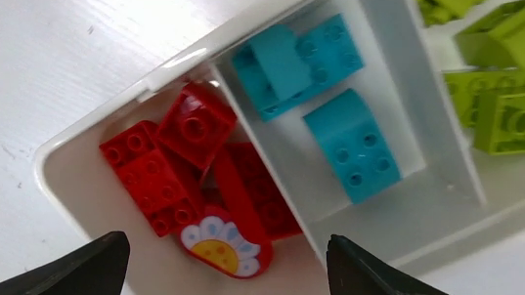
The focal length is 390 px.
how far ahead of the gripper tips is the green lego at x=509, y=37 along its axis
(in centimetres) -> 9.9 centimetres
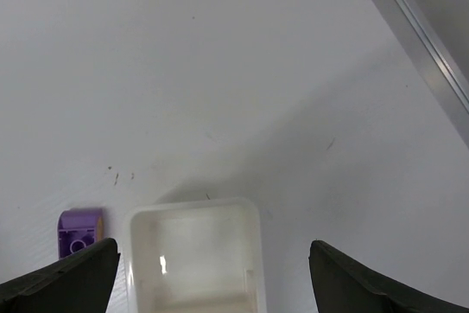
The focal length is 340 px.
how far ahead of the gripper tips is the long three-compartment container at x=197, y=291 along its axis
(in centimetres) -> 5.3 centimetres
